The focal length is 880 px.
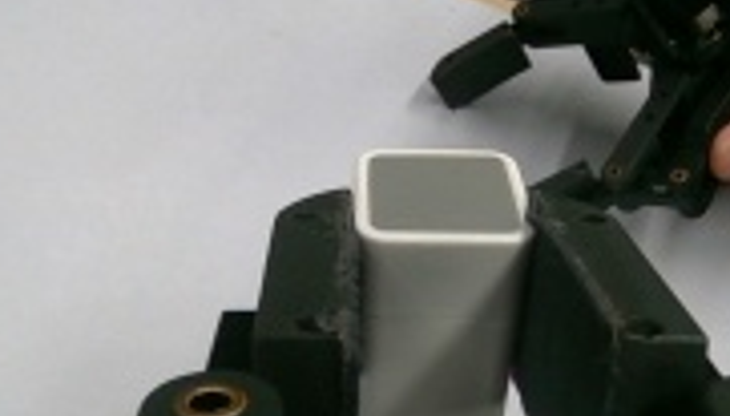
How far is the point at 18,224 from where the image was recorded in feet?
0.945

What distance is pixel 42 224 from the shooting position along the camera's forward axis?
11.42 inches

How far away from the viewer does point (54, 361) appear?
0.256m

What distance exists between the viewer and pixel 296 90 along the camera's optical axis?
36.7 centimetres

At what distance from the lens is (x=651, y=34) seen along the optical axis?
0.327 m

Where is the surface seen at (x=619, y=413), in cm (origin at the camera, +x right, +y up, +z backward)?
(2.2, -1.8, -7.6)

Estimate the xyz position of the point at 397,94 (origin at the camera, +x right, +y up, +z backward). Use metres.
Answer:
(0.014, 0.049, -0.379)

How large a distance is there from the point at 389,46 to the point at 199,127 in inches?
4.22

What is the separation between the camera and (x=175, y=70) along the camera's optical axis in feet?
1.180

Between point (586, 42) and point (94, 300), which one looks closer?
point (94, 300)

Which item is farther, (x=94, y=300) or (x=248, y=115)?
(x=248, y=115)

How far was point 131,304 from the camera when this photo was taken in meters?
0.275

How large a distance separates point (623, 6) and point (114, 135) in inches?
7.81

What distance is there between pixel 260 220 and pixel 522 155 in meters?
0.120

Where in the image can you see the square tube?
(433, 389)

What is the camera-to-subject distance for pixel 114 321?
0.885ft

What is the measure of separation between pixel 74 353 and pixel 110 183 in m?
0.072

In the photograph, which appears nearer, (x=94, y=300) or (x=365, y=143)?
(x=94, y=300)
